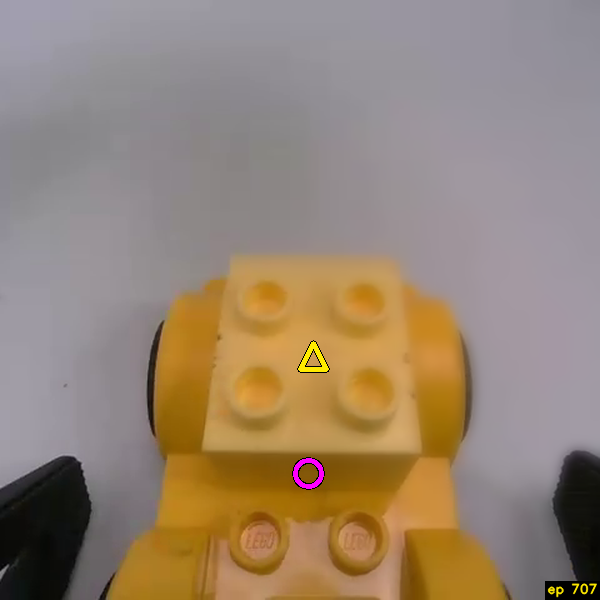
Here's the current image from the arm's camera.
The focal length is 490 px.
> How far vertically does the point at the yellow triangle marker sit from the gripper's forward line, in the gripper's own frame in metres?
0.03 metres up
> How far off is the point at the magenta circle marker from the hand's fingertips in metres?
0.02 metres
